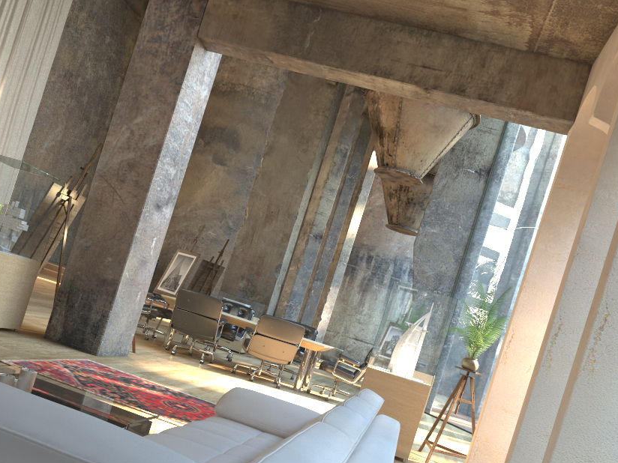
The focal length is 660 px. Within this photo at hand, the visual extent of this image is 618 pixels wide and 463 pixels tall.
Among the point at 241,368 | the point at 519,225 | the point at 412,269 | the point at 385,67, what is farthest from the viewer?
the point at 519,225

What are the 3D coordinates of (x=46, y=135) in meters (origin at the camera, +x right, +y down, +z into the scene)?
(-7.41, -2.70, 18.85)

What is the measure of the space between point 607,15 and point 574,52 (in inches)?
26.4

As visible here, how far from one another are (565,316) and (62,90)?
59.0ft

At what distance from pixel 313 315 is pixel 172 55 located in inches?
329

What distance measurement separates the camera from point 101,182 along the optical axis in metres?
6.67

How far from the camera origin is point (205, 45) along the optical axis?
6.96 m

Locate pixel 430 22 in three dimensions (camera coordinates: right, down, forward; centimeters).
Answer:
(109, -186, 626)

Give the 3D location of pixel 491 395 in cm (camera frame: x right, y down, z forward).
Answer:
(162, 146, 576)

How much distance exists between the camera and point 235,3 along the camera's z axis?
677 centimetres

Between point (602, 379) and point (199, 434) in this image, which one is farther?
point (602, 379)

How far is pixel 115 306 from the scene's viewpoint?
6.47 m

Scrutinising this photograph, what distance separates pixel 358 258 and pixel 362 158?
5.56 meters

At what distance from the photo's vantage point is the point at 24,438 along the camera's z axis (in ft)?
2.77

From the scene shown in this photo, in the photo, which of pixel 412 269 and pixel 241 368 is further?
pixel 412 269

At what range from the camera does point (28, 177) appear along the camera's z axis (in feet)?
142

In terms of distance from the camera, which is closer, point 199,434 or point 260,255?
point 199,434

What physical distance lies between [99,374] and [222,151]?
52.8 feet

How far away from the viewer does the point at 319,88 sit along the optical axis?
1392cm

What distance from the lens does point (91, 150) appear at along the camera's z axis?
69.7ft

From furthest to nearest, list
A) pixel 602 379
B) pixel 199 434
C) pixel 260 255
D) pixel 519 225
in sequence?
pixel 519 225 → pixel 260 255 → pixel 602 379 → pixel 199 434

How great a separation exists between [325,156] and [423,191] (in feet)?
10.4

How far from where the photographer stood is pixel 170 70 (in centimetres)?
676
